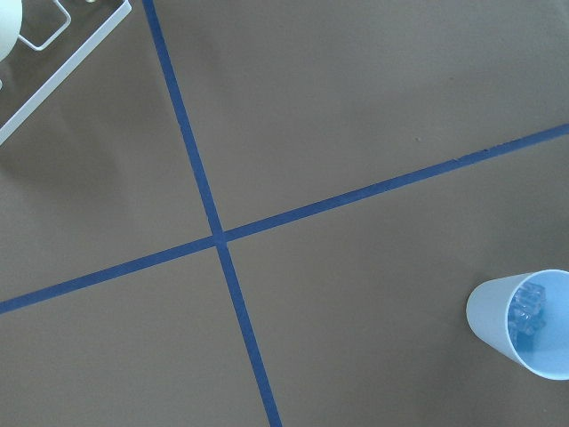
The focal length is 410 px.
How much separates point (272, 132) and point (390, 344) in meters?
0.222

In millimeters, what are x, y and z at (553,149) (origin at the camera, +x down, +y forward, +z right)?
(-64, 396, 258)

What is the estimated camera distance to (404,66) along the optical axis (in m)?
0.400

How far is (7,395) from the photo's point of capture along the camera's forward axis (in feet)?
1.167

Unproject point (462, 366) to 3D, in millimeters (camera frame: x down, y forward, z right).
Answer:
(135, 372, 160)

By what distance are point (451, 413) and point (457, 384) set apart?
0.025 m

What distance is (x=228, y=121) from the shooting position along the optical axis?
38.8 cm

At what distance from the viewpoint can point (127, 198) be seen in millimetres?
377

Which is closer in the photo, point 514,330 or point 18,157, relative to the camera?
point 514,330

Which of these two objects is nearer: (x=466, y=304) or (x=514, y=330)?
(x=514, y=330)

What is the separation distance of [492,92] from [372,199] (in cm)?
15.9

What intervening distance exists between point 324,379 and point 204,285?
13.6 cm

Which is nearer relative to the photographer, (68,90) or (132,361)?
(132,361)

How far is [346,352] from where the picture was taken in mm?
370

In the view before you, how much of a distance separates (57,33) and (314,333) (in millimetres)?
365

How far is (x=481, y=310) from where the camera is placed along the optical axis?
0.342 m

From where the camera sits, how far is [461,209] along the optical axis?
387 mm

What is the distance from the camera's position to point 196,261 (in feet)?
1.225

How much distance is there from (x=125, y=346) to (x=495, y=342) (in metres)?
0.308

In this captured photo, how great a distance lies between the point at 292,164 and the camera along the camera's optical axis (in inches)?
15.19

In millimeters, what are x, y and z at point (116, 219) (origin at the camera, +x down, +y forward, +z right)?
(3, 375, -153)
